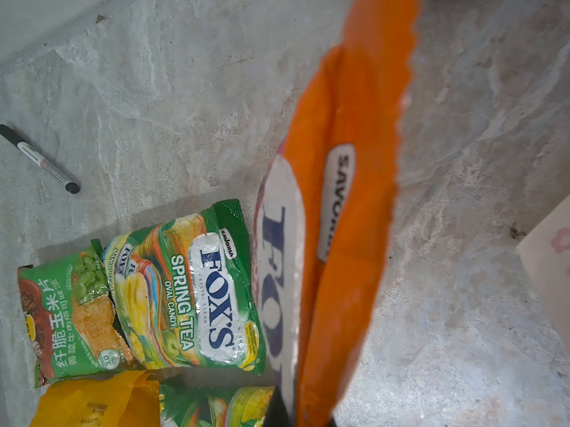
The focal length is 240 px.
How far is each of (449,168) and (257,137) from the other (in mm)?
153

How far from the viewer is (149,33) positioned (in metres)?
0.254

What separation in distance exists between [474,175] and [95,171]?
14.12 inches

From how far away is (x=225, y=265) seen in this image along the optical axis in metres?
0.192

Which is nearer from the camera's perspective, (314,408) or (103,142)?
(314,408)

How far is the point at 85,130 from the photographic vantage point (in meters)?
0.281

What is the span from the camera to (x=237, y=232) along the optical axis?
0.190 m

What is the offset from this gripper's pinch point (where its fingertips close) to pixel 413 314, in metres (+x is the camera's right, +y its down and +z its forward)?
(0.094, 0.015, 0.081)

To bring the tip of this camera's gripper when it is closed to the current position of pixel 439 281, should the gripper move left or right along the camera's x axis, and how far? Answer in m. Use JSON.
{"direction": "right", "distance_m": 0.110}

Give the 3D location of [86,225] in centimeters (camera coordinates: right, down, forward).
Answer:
(-22.3, 1.3, 27.9)

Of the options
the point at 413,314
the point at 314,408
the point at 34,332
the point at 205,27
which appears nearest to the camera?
the point at 314,408

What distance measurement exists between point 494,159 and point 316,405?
0.608 feet

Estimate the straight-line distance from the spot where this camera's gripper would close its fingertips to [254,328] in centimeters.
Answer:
10.6

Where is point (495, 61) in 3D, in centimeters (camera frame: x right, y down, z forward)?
(14.2, -9.5, 16.1)

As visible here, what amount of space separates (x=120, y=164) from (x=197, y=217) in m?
0.128

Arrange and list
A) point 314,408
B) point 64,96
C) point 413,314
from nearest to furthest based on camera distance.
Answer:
point 314,408, point 413,314, point 64,96

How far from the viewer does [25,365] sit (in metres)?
0.312

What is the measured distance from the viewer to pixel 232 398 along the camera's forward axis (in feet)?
0.631

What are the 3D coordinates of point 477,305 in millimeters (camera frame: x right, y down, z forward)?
(136, 61, 159)

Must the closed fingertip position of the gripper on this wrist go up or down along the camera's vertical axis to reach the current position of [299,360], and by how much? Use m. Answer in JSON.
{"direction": "up", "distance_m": 0.023}

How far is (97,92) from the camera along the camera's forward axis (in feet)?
0.905

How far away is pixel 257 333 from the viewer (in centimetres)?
19.0

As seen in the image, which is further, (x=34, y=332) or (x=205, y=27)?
(x=34, y=332)

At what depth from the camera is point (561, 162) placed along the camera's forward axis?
0.148 metres

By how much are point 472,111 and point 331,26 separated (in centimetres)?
12.2

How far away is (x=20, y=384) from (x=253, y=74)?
0.467 m

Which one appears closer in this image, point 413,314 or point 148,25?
point 413,314
